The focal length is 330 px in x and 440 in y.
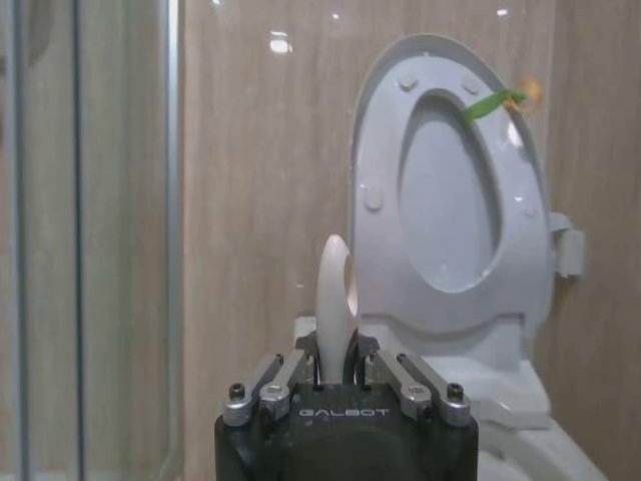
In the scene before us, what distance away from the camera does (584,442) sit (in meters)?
0.837

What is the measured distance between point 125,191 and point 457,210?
0.665m

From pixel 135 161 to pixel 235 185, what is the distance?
0.264m

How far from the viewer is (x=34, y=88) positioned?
41.8 cm

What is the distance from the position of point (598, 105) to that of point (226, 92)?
0.990 m

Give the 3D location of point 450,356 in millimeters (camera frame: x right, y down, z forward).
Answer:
(249, 167, 634)

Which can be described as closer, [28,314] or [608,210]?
[28,314]

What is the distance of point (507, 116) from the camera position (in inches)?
25.71

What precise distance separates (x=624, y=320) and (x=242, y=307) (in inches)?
36.72

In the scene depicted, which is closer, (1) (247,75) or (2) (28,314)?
(2) (28,314)

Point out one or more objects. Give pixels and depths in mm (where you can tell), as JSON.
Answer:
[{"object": "raised lid", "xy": [380, 140], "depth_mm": 638}, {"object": "brush", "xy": [335, 302]}]

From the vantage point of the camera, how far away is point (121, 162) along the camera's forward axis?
2.017 ft

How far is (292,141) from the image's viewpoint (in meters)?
0.912

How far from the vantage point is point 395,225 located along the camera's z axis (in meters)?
0.576

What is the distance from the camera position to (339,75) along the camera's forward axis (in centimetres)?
92.7

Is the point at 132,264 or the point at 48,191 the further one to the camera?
the point at 132,264

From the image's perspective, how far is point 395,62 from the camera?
70.0cm

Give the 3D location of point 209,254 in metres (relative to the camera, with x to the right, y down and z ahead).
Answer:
(-0.306, 0.023, 0.880)
